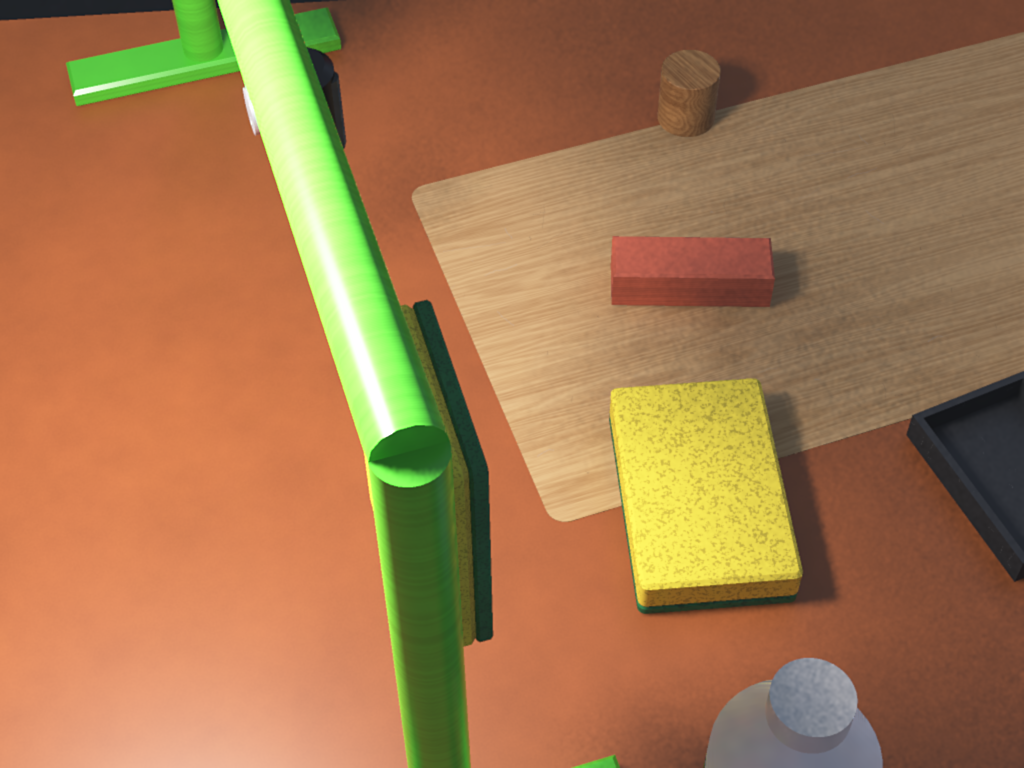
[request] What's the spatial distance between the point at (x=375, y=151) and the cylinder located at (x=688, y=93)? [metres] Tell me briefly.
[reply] About 0.181 m.
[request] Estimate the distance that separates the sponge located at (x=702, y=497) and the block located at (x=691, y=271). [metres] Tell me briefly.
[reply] 0.140 m
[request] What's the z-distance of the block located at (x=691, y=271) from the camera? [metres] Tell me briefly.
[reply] Roughly 0.860 m from the viewpoint.
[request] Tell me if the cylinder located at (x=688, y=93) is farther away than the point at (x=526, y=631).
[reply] yes
